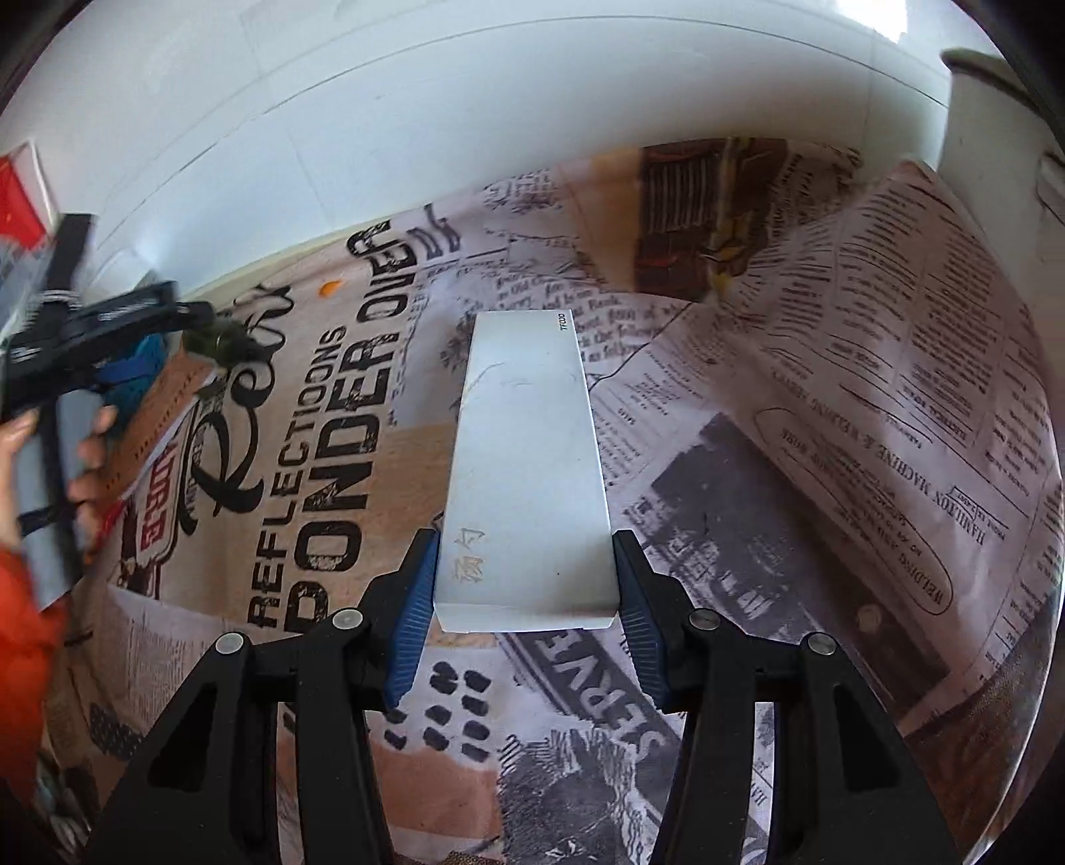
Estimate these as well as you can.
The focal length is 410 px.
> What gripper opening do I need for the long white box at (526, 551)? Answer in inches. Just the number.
1.9
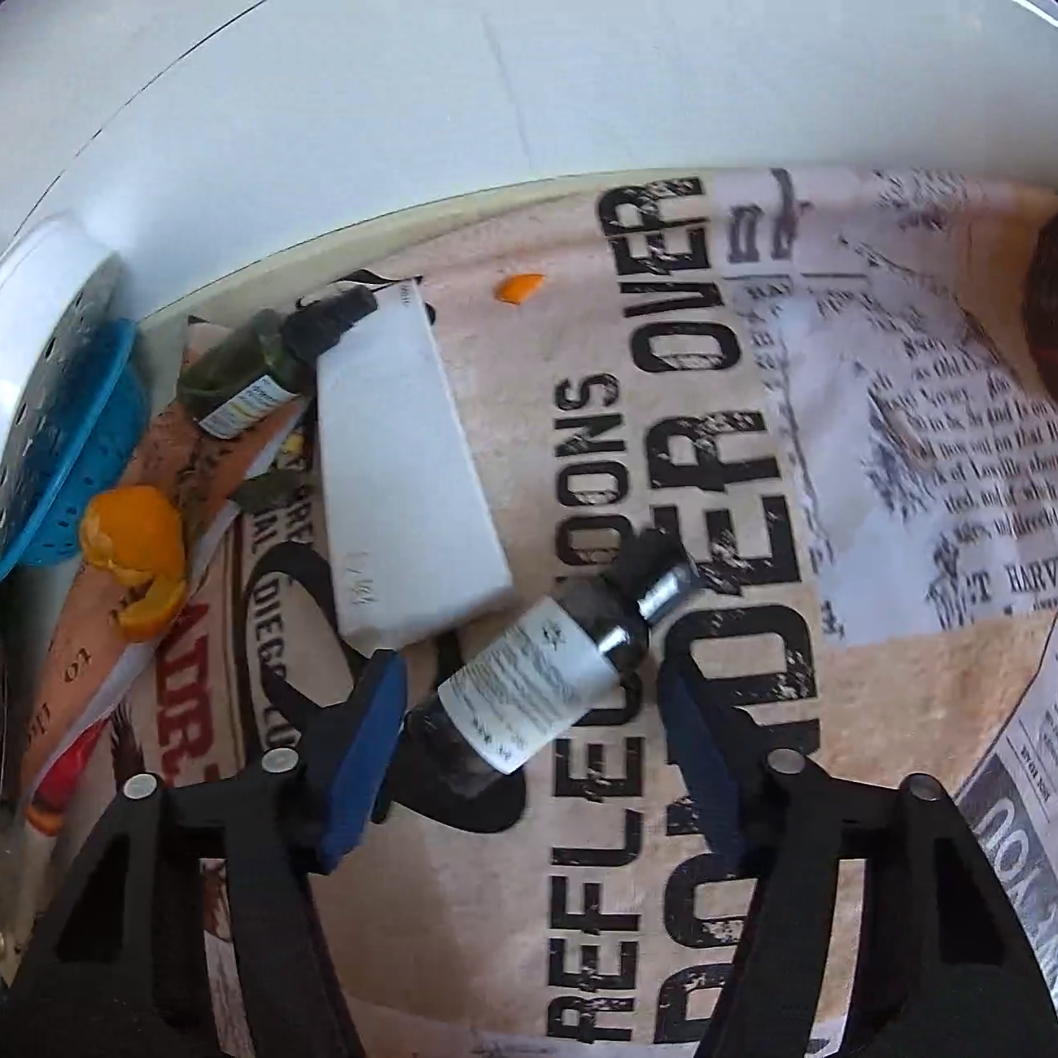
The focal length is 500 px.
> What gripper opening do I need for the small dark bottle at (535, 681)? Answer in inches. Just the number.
0.9
